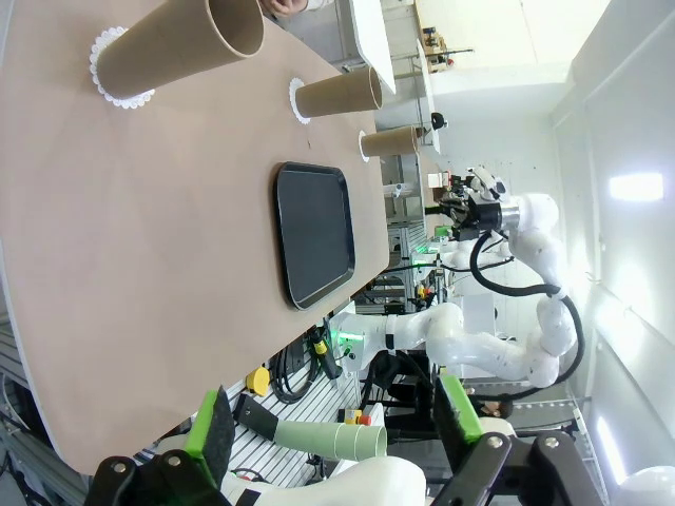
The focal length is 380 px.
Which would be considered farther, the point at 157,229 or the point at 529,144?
the point at 529,144

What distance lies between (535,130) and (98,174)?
5969 mm

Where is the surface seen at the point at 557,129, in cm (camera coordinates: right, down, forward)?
(323.0, -188.7, 479.5)

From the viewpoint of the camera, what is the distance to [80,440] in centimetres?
26.5

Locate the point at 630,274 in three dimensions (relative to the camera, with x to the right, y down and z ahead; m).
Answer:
(2.860, 0.173, 2.984)

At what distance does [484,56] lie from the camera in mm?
4265

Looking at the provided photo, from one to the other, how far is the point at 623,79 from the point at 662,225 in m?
1.406

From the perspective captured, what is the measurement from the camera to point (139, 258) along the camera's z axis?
0.359 meters

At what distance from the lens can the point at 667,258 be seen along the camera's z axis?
2274mm

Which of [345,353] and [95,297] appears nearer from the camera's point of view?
[95,297]

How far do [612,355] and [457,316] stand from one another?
12.122 feet

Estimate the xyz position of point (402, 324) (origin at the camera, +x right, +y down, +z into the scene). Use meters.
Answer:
(0.196, 0.206, 1.154)

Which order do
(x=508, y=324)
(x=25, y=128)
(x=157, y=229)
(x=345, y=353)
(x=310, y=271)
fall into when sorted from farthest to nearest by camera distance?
(x=508, y=324)
(x=345, y=353)
(x=310, y=271)
(x=157, y=229)
(x=25, y=128)

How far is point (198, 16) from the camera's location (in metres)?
0.232

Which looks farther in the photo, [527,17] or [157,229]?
[527,17]

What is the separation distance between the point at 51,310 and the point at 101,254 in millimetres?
76

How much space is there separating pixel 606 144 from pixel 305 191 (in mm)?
4009

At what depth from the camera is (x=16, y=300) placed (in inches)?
8.89

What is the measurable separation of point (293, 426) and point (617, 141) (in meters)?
3.922

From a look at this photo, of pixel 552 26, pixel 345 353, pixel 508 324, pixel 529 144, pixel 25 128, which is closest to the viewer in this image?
pixel 25 128

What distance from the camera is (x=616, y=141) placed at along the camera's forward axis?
300.0 cm

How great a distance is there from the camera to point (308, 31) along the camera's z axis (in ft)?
5.832

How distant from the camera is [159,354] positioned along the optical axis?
37.5cm
